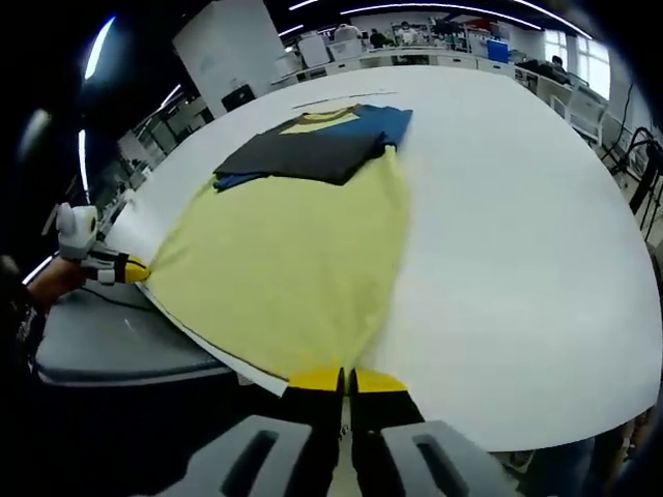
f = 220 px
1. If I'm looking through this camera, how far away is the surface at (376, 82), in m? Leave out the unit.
0.475
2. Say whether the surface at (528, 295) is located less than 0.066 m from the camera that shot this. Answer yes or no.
no
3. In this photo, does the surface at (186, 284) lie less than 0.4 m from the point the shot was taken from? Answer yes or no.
yes
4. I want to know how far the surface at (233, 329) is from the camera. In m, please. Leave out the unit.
0.149
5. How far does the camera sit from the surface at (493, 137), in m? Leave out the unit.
0.203
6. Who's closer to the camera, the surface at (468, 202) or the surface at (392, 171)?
surface at (468, 202)
